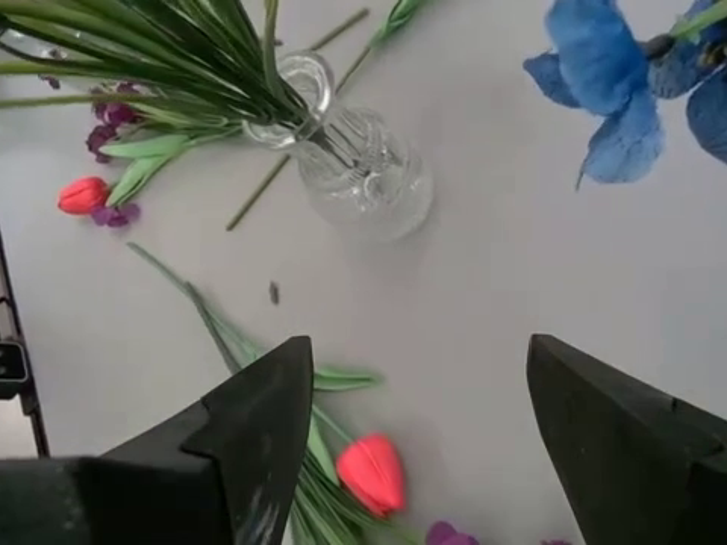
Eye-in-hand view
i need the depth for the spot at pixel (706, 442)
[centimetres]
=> 6.0 cm.
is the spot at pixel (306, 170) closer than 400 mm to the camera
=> Yes.
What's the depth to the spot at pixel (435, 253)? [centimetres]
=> 31.5 cm.
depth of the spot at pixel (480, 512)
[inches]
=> 10.5 in.
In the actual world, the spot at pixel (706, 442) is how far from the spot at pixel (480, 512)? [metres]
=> 0.235 m.
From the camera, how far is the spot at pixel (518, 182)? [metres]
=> 0.302 m.
